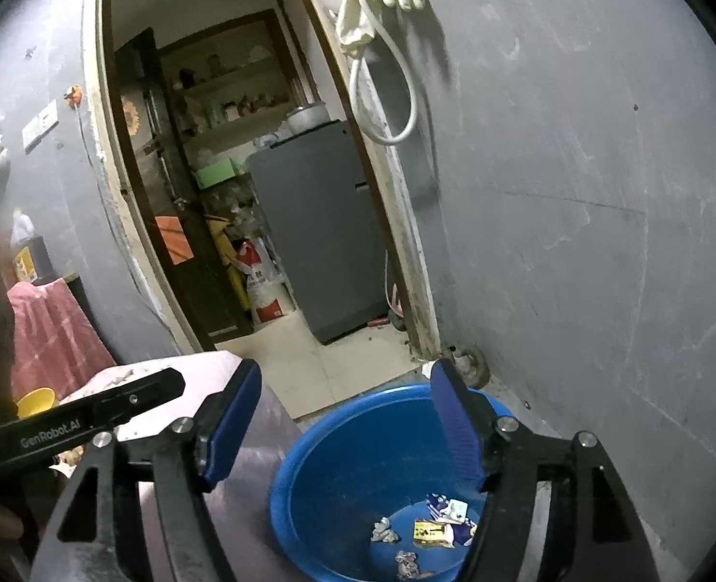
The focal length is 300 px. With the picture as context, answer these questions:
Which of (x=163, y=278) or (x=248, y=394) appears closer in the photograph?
(x=248, y=394)

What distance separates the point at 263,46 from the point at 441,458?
2370 millimetres

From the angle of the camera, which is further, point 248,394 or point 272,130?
point 272,130

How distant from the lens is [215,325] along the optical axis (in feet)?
5.056

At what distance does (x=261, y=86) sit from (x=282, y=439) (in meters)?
2.087

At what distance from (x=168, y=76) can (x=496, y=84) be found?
2159 millimetres

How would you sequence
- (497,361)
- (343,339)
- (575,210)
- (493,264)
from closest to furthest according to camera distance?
1. (575,210)
2. (493,264)
3. (497,361)
4. (343,339)

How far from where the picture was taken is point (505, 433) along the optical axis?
7.2 centimetres

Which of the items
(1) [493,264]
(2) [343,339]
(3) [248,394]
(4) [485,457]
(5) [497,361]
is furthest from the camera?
(2) [343,339]

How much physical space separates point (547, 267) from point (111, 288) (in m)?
1.063

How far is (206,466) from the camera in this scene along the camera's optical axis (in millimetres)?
61

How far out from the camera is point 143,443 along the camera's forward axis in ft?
0.200

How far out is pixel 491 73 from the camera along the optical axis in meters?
0.393

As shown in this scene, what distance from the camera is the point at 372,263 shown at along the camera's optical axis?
4.016 ft

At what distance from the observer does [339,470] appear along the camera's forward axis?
352 mm

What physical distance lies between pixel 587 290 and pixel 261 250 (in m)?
1.574

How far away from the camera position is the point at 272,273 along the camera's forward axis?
5.467 feet

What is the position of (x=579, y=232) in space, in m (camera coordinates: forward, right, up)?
(0.386, 0.370, 0.095)

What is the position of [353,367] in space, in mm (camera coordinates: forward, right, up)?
(1115, -17, -292)

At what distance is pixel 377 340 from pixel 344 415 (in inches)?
34.04

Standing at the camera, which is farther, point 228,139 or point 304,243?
point 228,139

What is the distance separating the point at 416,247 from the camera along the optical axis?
84.2 centimetres

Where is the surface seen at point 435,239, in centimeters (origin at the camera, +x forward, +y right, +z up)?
(84.3, 22.9, 15.2)
